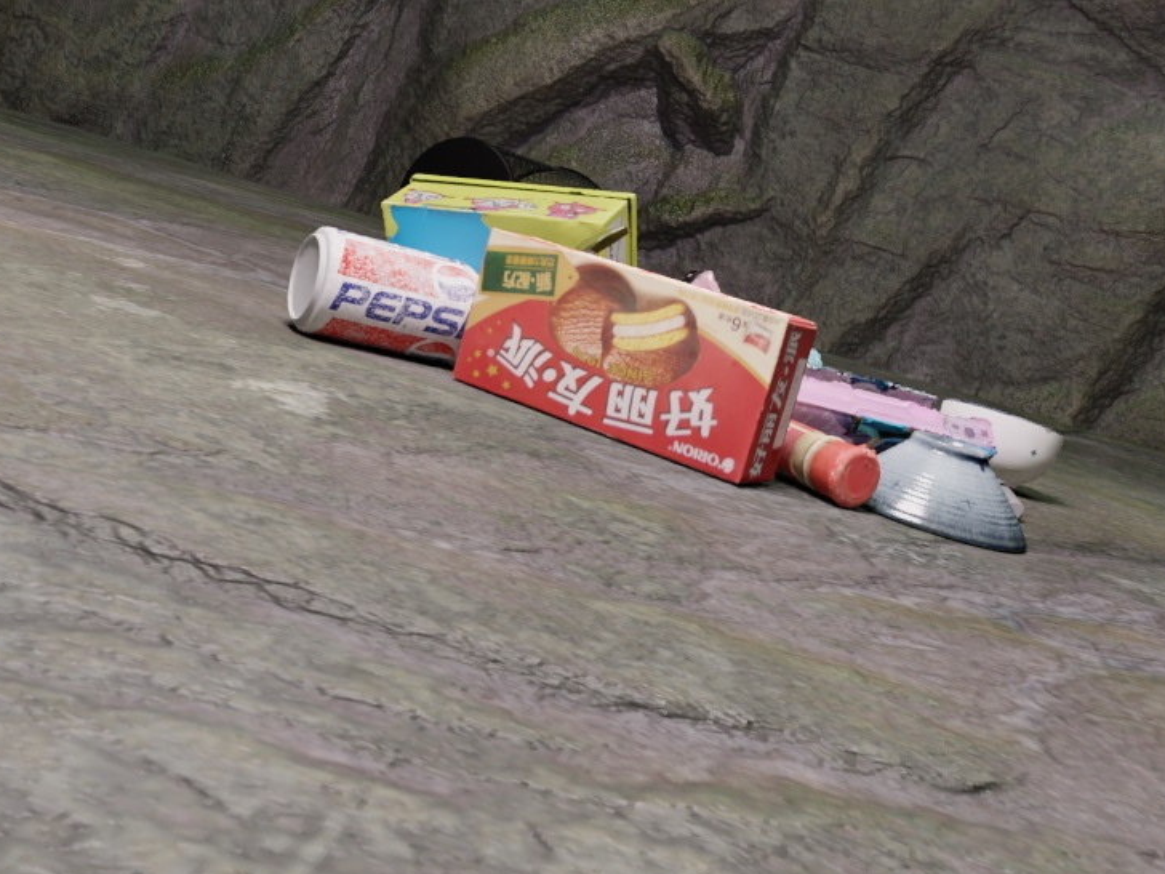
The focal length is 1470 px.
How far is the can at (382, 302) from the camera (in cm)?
108.4
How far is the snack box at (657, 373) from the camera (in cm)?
100.3
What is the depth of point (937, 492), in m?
1.000
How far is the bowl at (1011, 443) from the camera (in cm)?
137.2
